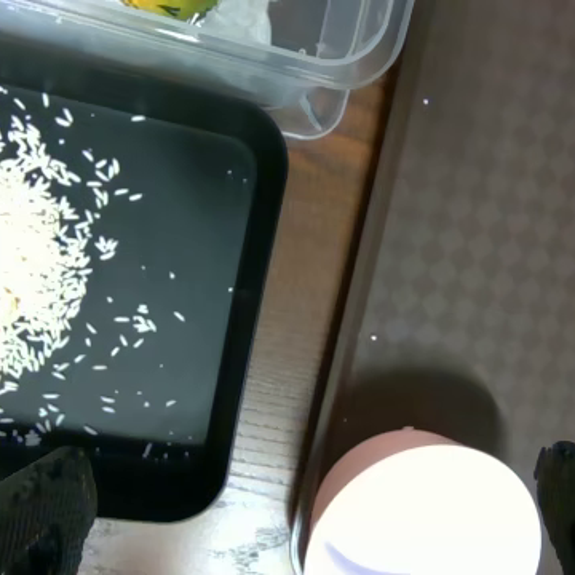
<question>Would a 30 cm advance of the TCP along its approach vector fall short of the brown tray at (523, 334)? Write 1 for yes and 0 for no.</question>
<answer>0</answer>
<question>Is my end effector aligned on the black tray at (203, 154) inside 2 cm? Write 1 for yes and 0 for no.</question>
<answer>0</answer>
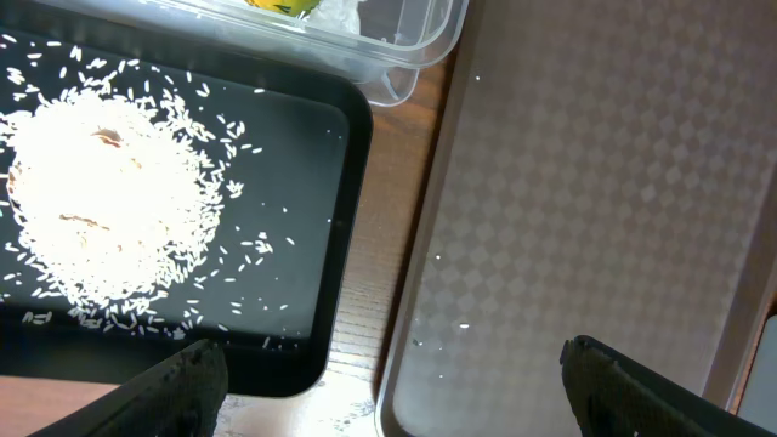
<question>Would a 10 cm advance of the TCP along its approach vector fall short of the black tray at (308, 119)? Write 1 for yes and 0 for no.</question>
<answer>1</answer>
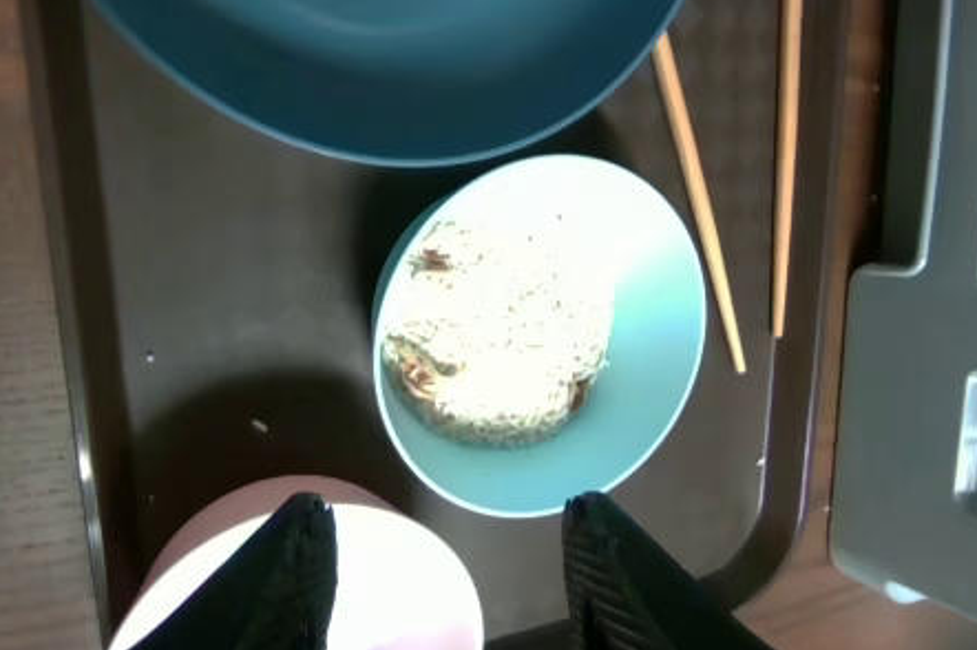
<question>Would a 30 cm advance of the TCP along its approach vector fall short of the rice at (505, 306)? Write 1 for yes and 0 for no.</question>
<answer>0</answer>
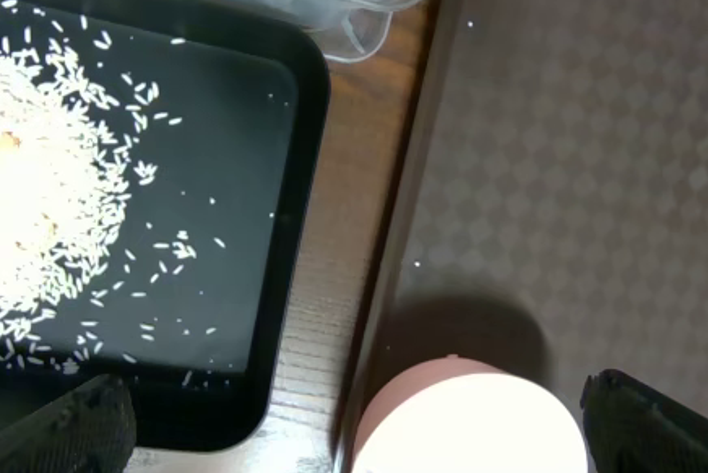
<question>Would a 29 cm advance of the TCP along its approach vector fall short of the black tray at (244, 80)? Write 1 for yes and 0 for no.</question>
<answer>0</answer>
